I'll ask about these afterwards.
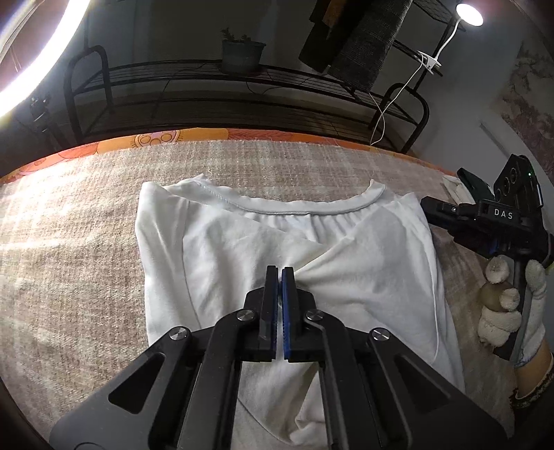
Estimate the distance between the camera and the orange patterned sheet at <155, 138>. 17.7 cm.
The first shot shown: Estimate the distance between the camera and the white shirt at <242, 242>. 12.9 cm.
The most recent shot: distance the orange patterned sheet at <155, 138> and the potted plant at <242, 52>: 55.0 cm.
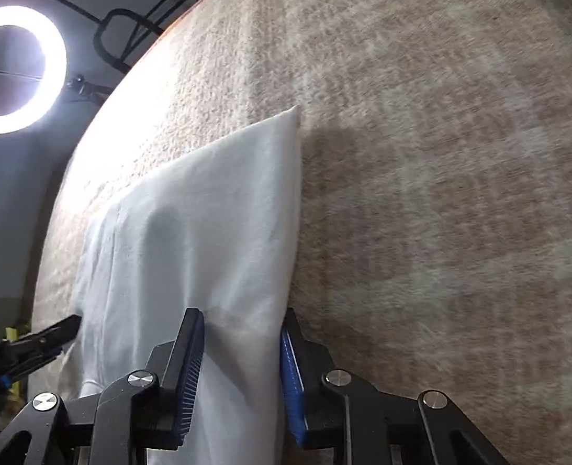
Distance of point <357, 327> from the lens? 9.5 cm.
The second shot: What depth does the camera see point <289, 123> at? 13.2 cm.
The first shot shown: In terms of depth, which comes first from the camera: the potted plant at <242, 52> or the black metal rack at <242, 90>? The potted plant.
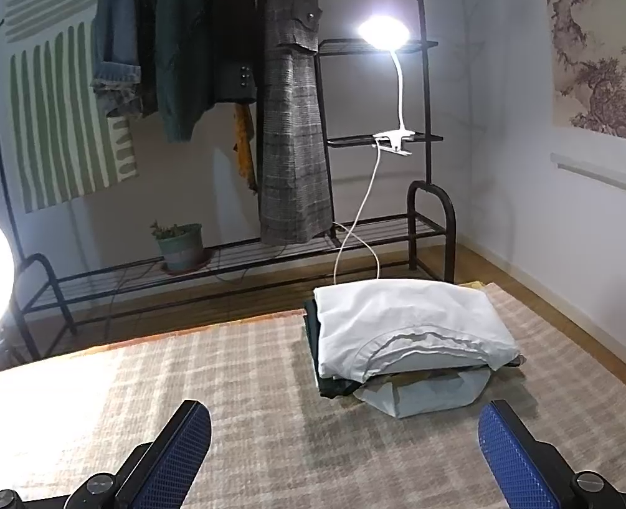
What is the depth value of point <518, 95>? 111.4 cm.
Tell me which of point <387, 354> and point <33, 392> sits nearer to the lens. Point <387, 354>.
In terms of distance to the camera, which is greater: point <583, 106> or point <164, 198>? Point <164, 198>.
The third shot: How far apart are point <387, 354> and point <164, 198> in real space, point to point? 128.0 cm.
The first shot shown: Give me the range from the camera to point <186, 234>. 12.4 cm.
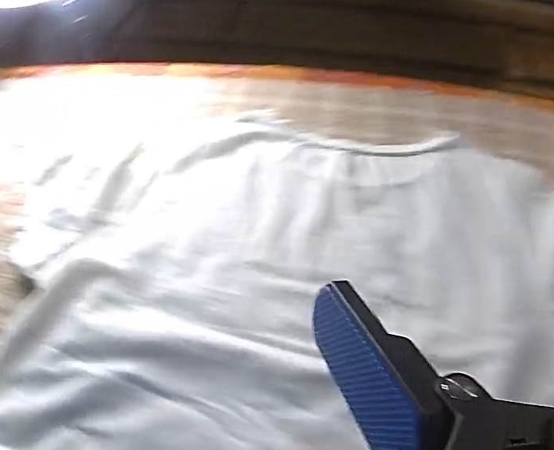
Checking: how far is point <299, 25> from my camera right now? 113.4 cm.
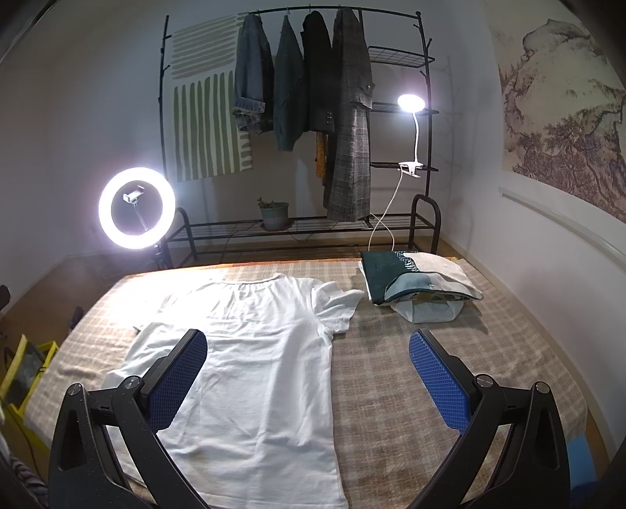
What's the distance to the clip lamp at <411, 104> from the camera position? 72.2 cm.
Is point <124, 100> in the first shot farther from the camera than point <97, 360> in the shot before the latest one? Yep.
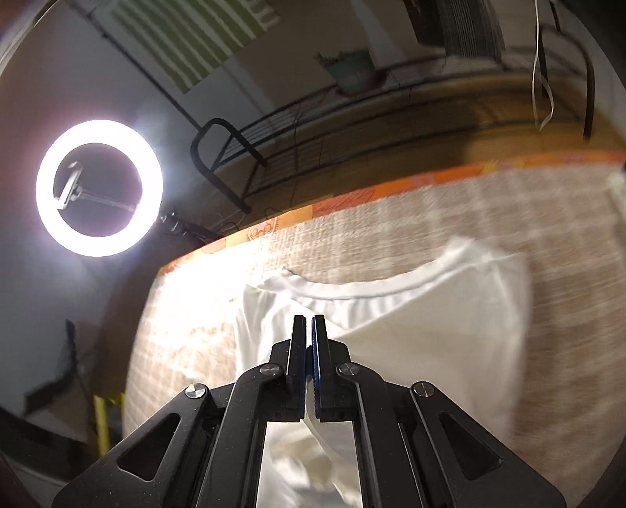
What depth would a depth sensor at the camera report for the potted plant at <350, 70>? 50.8 cm.
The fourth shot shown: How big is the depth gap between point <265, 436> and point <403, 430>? 19.2 cm.
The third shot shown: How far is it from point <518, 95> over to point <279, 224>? 93.6 cm.
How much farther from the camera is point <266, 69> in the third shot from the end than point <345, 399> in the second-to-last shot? 21.6 cm.
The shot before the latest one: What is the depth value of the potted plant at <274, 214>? 114.6 cm.
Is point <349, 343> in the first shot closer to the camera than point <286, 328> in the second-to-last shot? Yep.
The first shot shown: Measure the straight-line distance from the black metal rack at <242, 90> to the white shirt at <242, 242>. 103.2 cm.
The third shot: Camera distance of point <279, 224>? 93.4 cm.
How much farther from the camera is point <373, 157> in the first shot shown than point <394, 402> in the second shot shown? 17.8 cm.
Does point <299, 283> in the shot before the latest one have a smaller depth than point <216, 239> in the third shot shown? Yep.
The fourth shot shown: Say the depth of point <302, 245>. 36.5 cm.
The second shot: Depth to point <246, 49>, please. 18.9 cm.
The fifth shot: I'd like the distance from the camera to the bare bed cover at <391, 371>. 32.9 cm.
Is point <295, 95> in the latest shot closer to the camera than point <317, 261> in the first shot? Nope.
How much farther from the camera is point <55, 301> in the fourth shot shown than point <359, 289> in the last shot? 13.6 cm.
